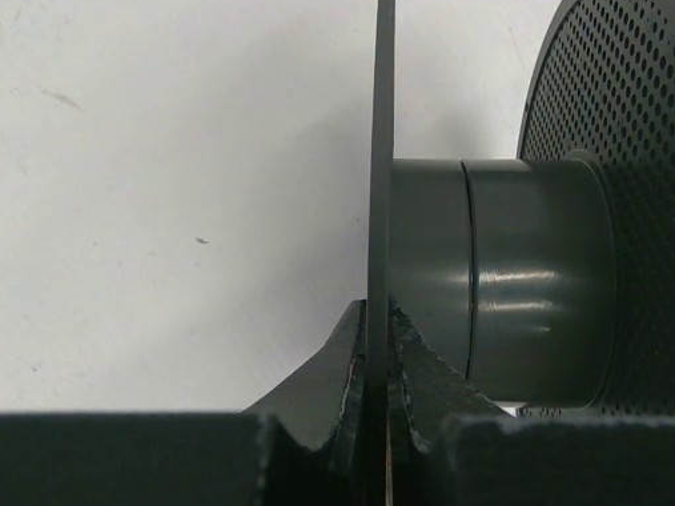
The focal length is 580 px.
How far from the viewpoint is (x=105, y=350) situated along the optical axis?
13.47 inches

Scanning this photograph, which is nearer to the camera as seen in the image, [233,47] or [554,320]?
[554,320]

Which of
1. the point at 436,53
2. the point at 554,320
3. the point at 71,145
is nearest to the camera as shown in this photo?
the point at 554,320

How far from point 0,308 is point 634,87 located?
1.160 ft

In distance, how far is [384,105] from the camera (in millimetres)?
120

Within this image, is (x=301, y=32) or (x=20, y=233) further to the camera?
(x=20, y=233)

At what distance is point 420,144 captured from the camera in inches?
12.25

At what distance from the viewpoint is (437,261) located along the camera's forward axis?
151 millimetres

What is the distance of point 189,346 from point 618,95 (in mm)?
262

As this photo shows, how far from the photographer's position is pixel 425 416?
7.5 cm

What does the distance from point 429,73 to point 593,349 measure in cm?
20.3

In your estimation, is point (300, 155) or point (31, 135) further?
point (31, 135)

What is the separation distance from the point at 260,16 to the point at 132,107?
9.0cm

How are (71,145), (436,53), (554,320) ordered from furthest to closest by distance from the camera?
(71,145)
(436,53)
(554,320)

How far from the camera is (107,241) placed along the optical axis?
34.2 centimetres

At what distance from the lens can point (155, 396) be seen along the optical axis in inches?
13.27

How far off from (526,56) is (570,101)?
0.462ft

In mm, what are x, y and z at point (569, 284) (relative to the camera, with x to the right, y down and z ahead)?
(61, 8, 148)

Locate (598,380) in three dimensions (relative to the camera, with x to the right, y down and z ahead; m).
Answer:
(0.072, 0.035, 0.154)

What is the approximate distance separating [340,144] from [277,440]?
292 mm

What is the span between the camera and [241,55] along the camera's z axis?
0.329 m

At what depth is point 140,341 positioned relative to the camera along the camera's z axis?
33.9cm

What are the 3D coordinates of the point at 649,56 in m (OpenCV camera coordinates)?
(0.075, -0.047, 0.131)
